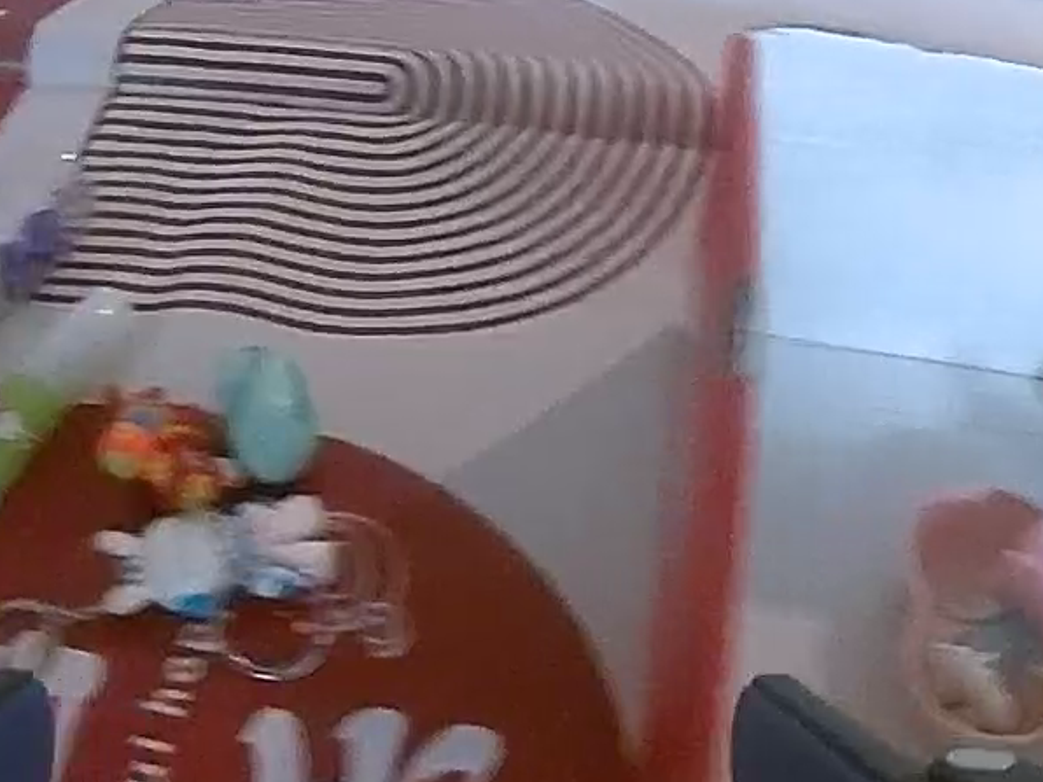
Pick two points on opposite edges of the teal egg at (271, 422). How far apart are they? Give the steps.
Actual span ≈ 3.8 cm
Edge pixels: (253, 347), (286, 485)
Span in pixels = sqrt((286 - 253)^2 + (485 - 347)^2) = 142 px
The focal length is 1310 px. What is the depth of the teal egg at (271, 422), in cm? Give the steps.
Depth = focal length * actual span / span in pixels = 1310 * 3.8 / 142 = 35.1 cm
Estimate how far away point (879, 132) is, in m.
0.332
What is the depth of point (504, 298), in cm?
40.7
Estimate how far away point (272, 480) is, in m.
0.354
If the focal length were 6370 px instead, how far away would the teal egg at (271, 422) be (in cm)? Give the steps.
Depth = focal length * actual span / span in pixels = 6370 * 3.8 / 142 = 170.5 cm
